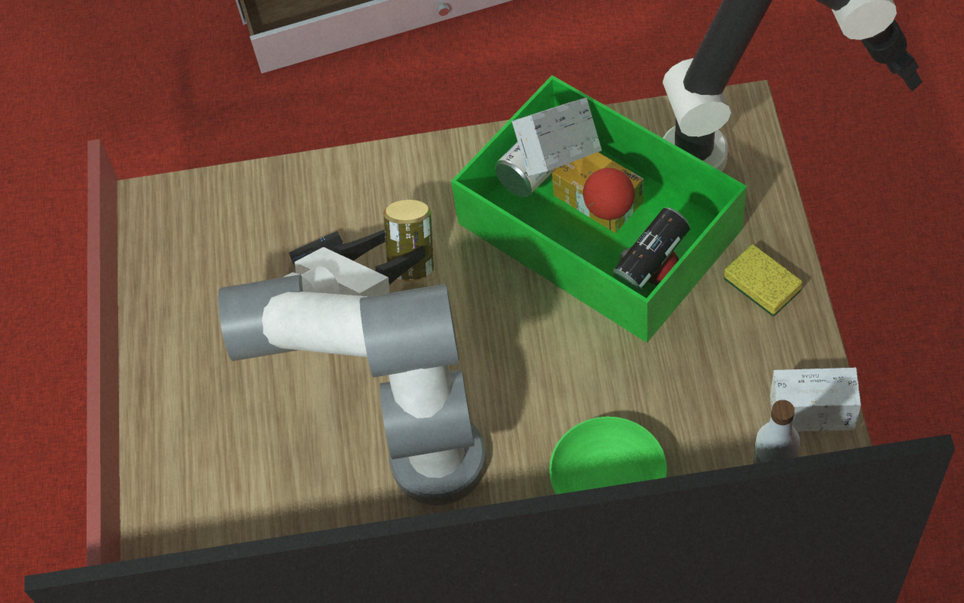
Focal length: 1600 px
Along the viewing direction, how far away is the box at (819, 397)?
a) 4.3 m
b) 0.7 m
c) 1.2 m
d) 2.3 m
d
How much distance separates the camera from the spot at pixel (563, 179)?
a) 5.0 m
b) 9.8 m
c) 2.6 m
d) 1.3 m
c
What's the additional depth of the spot at pixel (10, 70) compared with the can at (409, 235)?
a) 1.3 m
b) 1.8 m
a
depth check: the sponge at (763, 280) beyond the spot at pixel (443, 545)?
a) No
b) Yes
b
Distance of the spot at pixel (666, 466) relative to the can at (409, 235)?
a) 0.5 m
b) 2.0 m
c) 1.0 m
a
camera to the bowl at (605, 455) distance pls
a) 2.4 m
b) 1.1 m
a
What's the distance from my viewpoint to the spot at pixel (666, 466)?
a) 10.8 m
b) 23.3 m
c) 5.0 m
d) 2.3 m
d
